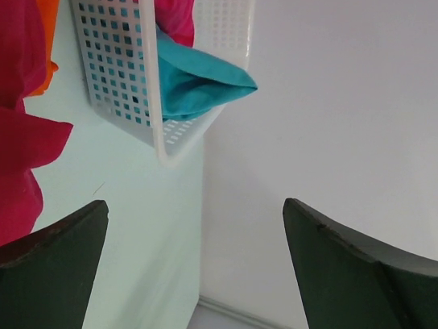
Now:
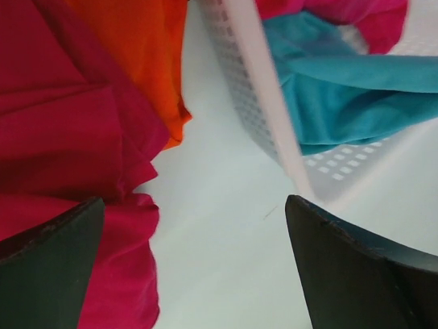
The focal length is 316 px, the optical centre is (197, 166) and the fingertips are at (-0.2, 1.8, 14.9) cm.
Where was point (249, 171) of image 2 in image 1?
[87, 141]
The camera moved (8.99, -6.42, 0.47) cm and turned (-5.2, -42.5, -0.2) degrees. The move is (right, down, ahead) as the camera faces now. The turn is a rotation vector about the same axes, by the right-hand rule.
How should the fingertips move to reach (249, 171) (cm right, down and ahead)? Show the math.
Match in image 1: (87, 141)
Lens distortion: small
Corrected for the turn = (87, 141) rotated by (5.2, 42.5, 0.2) degrees = (334, 109)
Disparity in x = 334 - 249 = 85 px
Pixels from centre = 334 - 197 = 137 px
Depth = (focal length × move right - pixels from centre × move ahead) / disparity = (316 × 8.99 - 137 × 0.47) / 85 = (2840.84 - 64.39) / 85 = 2776.45 / 85 = 32.7 cm
Right of the camera = (x - centre x) × depth / focal length = (249 - 197) × 32.7 / 316 = 5.4 cm
Down from the camera = (y - centre y) × depth / focal length = (171 - 166) × 32.7 / 316 = 0.5 cm
From the fingertips = (right, down, depth) - fingertips = (5.4, 0.5, 32.7) - (-0.2, 1.8, 14.9) = (5.6, -1.3, 17.8) cm
Between the fingers? no
